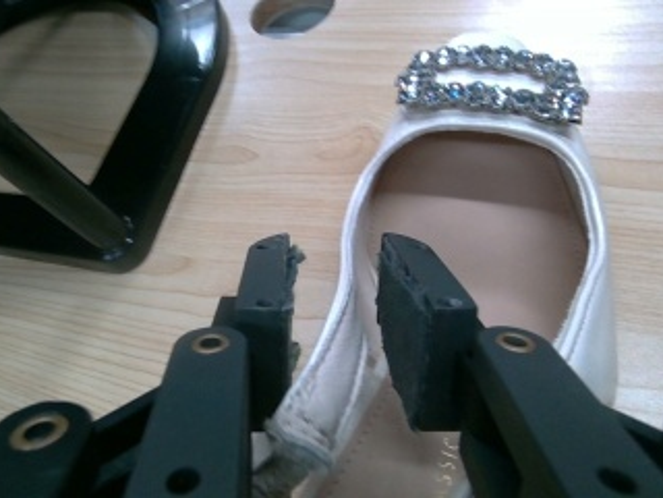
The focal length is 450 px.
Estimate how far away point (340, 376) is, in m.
0.10
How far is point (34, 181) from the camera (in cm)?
15.2
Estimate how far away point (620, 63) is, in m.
0.18
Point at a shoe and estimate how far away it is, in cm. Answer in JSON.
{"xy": [479, 183], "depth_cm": 15.6}
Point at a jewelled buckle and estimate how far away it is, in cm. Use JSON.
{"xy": [554, 106], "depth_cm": 11.8}
